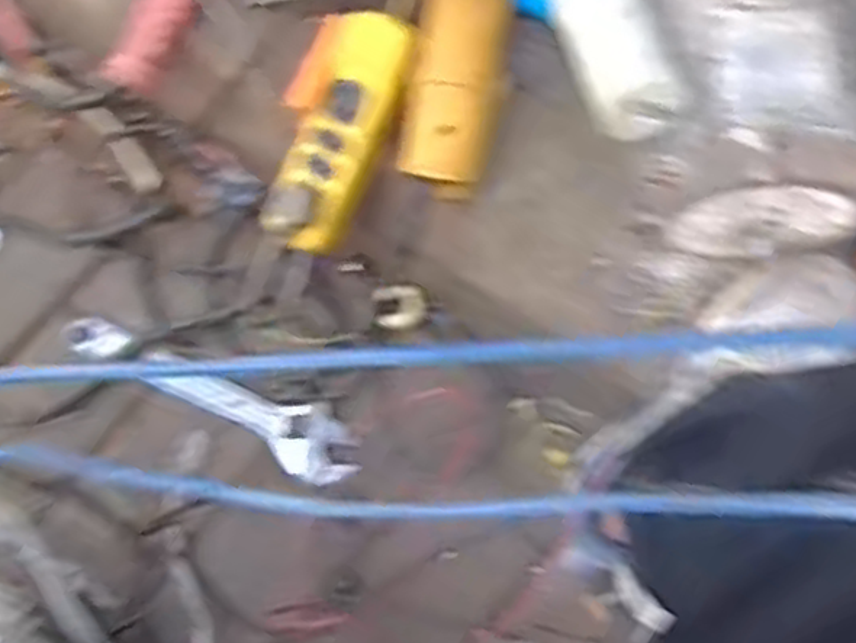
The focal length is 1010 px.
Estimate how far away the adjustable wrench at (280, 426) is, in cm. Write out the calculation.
Edges: (85, 316), (358, 471)
Actual span across the line of sight ≈ 28.5 cm
Apparent span = √((358 − 85)² + (471 − 316)²) = 314 px
Depth = focal length × actual span ÷ apparent span = 1010 × 28.5 ÷ 314 = 91.7 cm
